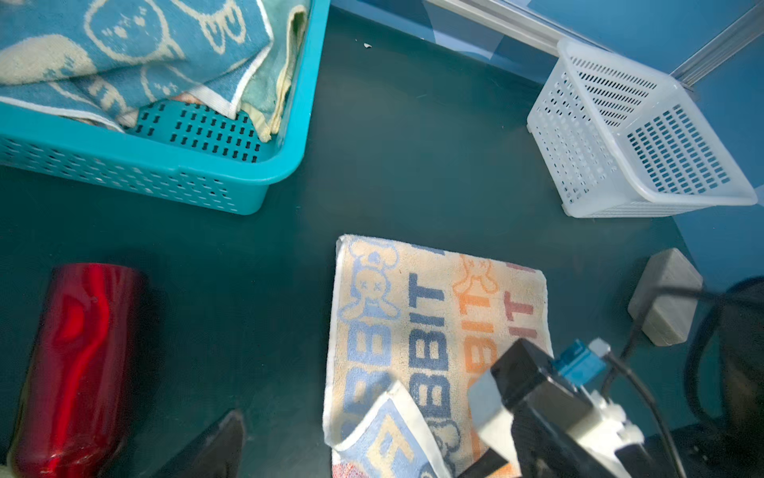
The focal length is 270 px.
Question: Is the lettered towel at (417, 315) on the gripper's line, within 4 centimeters? Return a boolean.
Answer: False

Question: Would the lettered towel at (417, 315) remain out ahead of the end effector after it moves 10 centimeters forward? Return a boolean.
Answer: True

